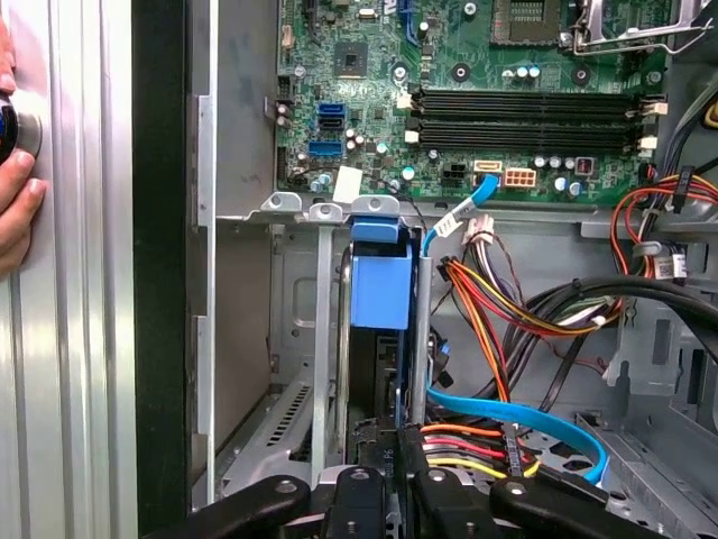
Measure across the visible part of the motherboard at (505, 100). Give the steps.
Physical size ≈ 23.9 cm
Edges: (277, 93), (664, 105)
Size in the image = √((664 - 277)² + (105 - 93)²) = 387 px
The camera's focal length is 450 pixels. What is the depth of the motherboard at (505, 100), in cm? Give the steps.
Distance = focal length × physical size / size in the image = 450 × 23.9 / 387 = 27.8 cm
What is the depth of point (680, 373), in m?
0.297
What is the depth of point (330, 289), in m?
0.170
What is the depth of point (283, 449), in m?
0.219
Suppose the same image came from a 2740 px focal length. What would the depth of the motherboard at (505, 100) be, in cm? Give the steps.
Distance = focal length × physical size / size in the image = 2740 × 23.9 / 387 = 169.2 cm
